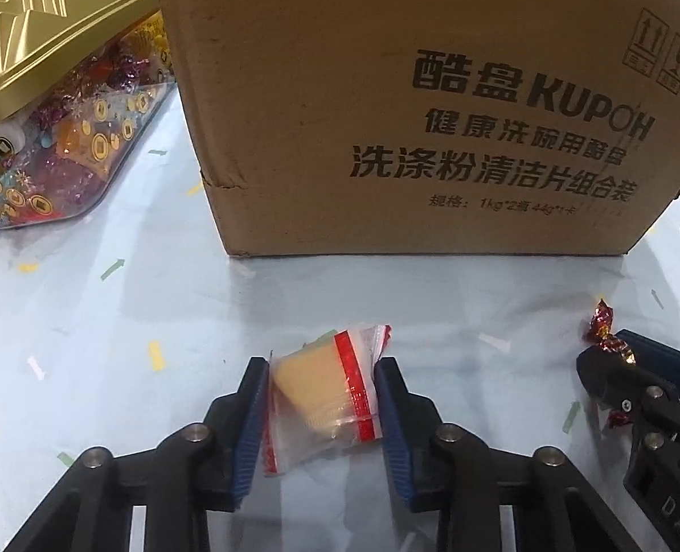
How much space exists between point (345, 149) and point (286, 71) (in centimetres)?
3.2

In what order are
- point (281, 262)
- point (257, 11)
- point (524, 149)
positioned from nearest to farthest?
point (257, 11) → point (524, 149) → point (281, 262)

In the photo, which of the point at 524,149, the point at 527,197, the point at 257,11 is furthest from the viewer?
the point at 527,197

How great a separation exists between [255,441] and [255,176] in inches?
3.27

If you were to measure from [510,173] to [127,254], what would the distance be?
0.17 metres

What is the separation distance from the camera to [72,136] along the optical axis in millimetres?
143

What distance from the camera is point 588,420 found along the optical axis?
0.11m

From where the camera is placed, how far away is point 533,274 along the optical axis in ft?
0.51

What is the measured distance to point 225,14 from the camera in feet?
0.21

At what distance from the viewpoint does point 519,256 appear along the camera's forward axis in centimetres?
16.0

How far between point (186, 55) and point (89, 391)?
130 millimetres

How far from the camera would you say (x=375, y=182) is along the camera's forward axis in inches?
4.63

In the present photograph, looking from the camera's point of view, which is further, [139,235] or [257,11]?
[139,235]

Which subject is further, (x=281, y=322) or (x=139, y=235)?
(x=139, y=235)

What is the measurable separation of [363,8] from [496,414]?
0.14 metres

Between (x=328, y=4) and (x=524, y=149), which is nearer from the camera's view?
(x=328, y=4)

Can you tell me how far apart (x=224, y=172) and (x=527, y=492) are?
0.422 ft

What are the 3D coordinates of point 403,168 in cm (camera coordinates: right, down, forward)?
(2.1, -3.6, 11.2)

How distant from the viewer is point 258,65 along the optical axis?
78 millimetres

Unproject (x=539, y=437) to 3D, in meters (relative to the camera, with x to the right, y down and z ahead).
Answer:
(0.079, 0.062, 0.110)

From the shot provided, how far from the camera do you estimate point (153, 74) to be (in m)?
0.22

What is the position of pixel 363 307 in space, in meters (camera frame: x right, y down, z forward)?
(0.009, 0.013, 0.141)

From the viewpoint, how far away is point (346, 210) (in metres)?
0.13
